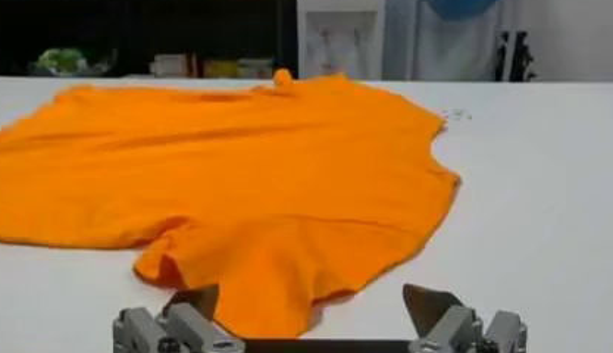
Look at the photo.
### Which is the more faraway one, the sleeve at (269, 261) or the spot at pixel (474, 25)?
spot at pixel (474, 25)

